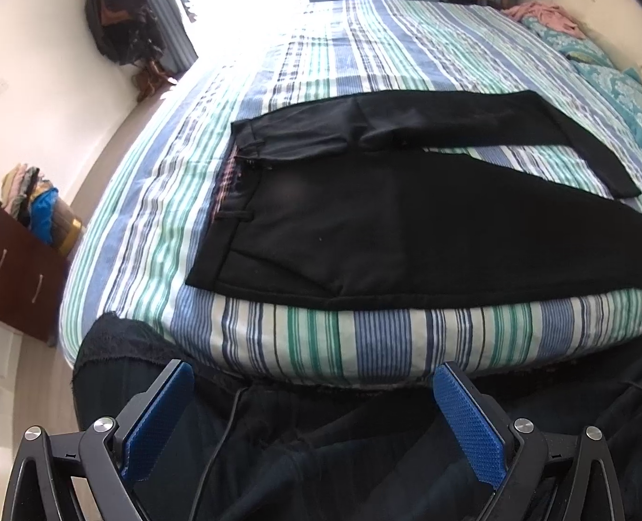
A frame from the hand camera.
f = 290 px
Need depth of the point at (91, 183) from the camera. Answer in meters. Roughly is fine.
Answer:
Its depth is about 1.39 m.
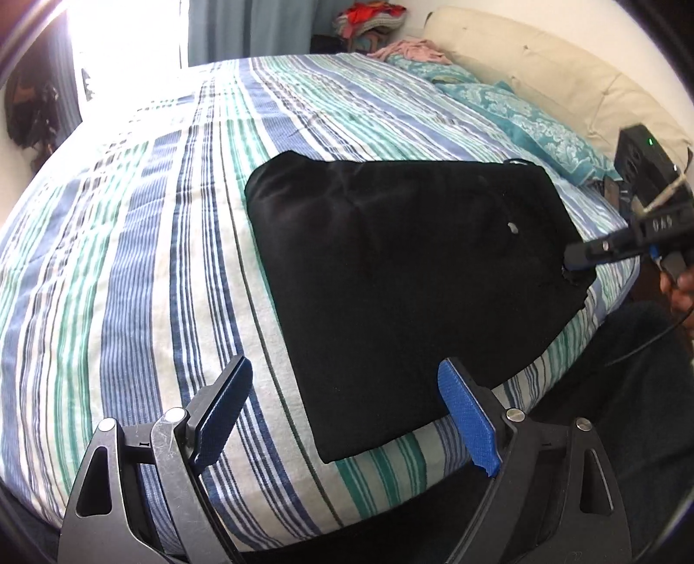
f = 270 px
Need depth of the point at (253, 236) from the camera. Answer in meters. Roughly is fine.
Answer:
Its depth is about 0.21 m.
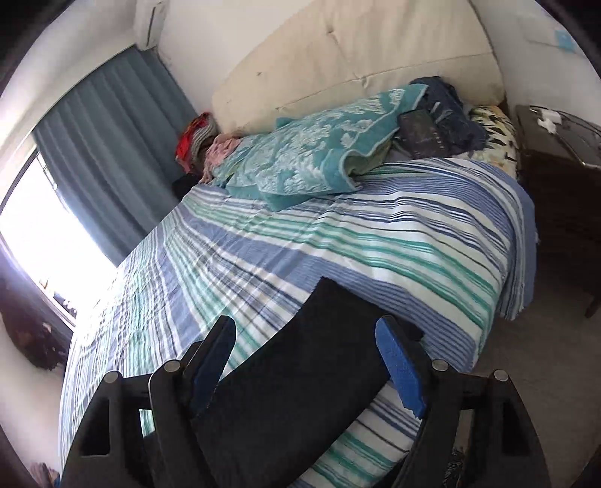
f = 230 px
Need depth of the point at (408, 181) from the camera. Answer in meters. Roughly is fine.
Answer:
Its depth is about 0.33 m.
